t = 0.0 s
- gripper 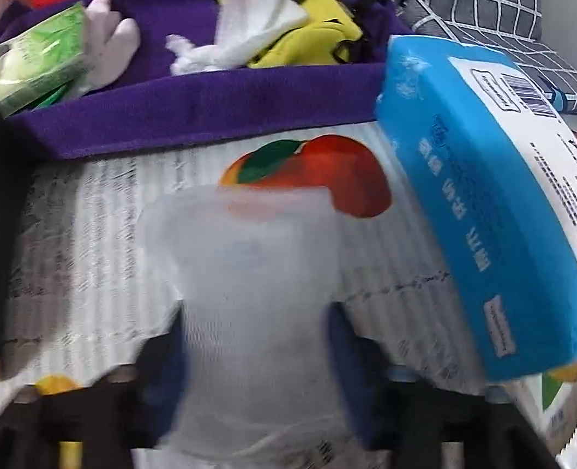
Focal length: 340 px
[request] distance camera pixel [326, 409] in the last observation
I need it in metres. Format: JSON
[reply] {"result_m": 0.108}
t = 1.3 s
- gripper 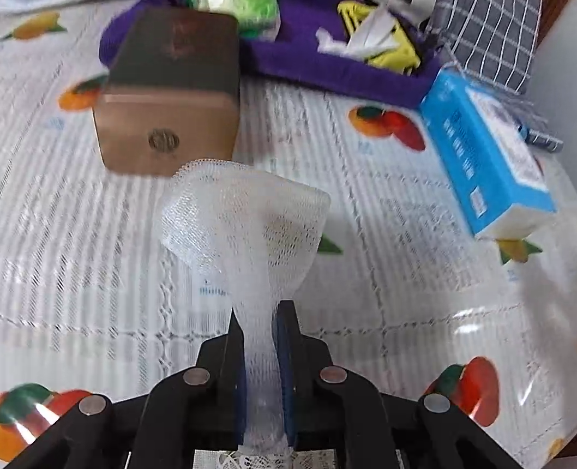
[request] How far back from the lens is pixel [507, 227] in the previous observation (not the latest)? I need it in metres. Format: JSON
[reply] {"result_m": 0.099}
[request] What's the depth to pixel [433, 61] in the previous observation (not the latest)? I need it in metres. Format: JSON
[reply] {"result_m": 0.125}
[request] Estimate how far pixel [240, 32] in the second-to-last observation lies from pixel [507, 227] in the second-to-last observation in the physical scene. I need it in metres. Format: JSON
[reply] {"result_m": 0.160}
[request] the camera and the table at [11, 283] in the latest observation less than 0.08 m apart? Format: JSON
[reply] {"result": false}
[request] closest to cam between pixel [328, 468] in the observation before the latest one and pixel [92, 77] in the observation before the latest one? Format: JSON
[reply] {"result": "pixel [328, 468] in the observation before the latest one"}
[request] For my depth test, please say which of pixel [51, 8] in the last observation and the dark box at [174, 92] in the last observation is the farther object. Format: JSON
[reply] {"result": "pixel [51, 8] in the last observation"}
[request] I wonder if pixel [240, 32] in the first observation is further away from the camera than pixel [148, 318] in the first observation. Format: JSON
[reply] {"result": true}
